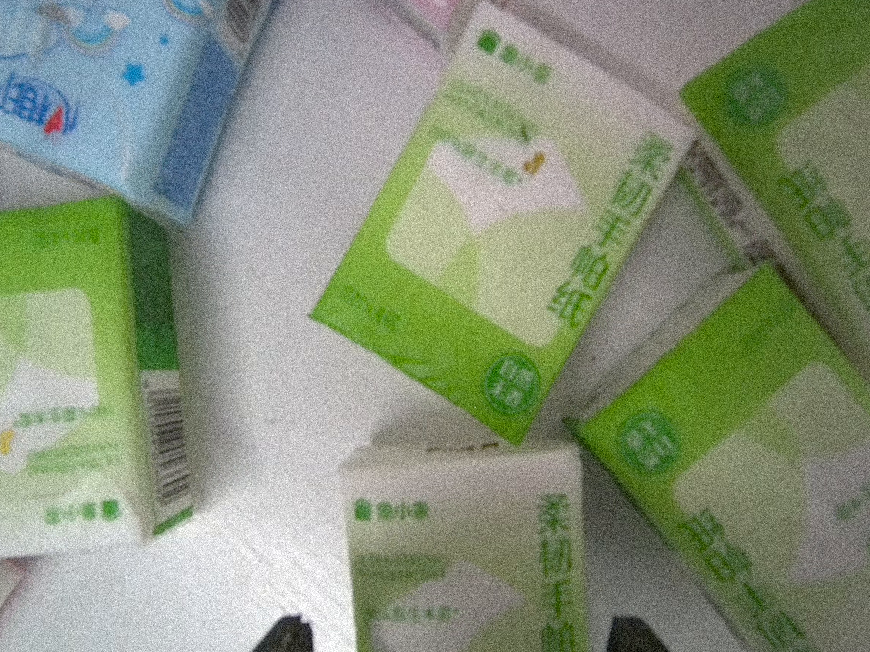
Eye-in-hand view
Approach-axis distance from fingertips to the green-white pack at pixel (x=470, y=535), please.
0.007 m.
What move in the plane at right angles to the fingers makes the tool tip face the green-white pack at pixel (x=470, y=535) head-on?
0.004 m right and 0.020 m up.
